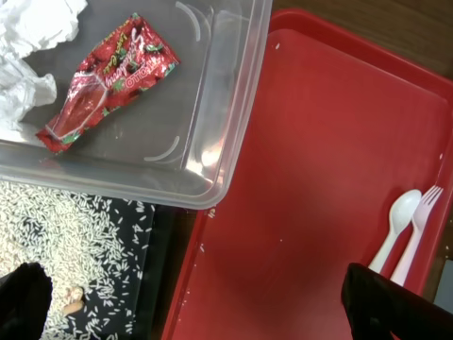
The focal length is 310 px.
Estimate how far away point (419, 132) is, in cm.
35.8
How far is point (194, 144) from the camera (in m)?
0.291
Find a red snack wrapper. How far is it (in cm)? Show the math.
Location: (109, 82)
Edges: (40, 139), (160, 36)
Apparent span = √((160 − 40)² + (139 − 36)²) = 158 px
Physical span ≈ 13.3 cm
Depth = focal length × physical span ÷ apparent span = 310 × 13.3 ÷ 158 = 26.1 cm
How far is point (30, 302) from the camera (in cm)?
8.6
